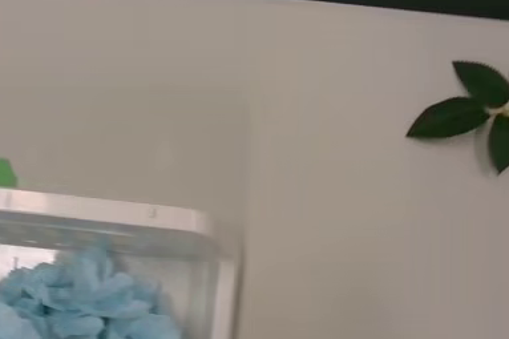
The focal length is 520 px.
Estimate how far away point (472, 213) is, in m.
0.47
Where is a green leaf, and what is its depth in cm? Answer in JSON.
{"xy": [451, 117], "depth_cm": 47.4}
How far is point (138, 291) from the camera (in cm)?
37.2
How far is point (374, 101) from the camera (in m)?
0.47
